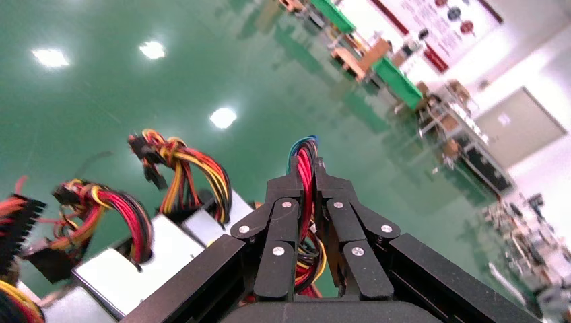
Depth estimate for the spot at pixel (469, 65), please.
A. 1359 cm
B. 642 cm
B.
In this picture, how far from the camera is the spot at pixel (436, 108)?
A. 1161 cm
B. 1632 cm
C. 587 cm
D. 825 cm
C.
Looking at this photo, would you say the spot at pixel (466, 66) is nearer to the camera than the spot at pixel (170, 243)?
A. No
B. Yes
A.
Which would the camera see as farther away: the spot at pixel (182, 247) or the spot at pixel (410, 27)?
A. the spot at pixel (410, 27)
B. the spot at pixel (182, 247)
A.
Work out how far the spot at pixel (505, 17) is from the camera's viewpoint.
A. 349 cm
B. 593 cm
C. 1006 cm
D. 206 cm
B.
